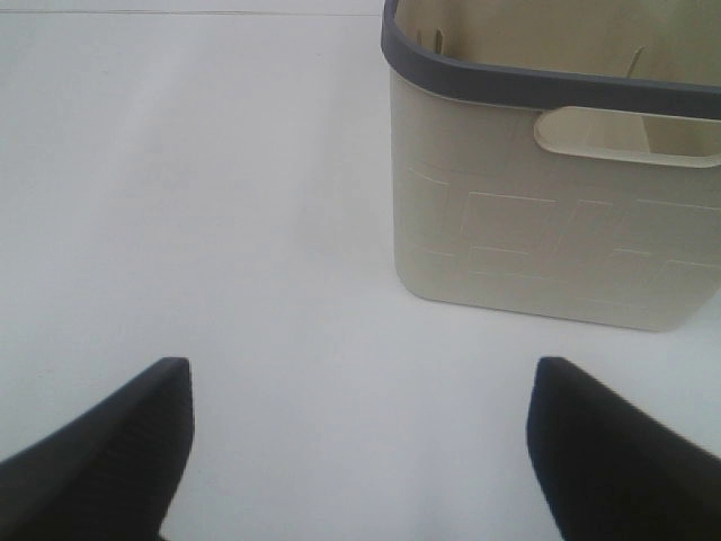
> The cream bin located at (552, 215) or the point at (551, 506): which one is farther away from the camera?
The cream bin located at (552, 215) is deeper.
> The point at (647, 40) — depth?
511 millimeters.
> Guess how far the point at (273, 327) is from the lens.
The depth is 408 millimeters.
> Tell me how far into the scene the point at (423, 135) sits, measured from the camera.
About 292 millimeters from the camera.
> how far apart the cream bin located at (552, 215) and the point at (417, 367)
Around 140 millimeters, point to point.
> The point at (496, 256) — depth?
It's about 359 millimeters away.
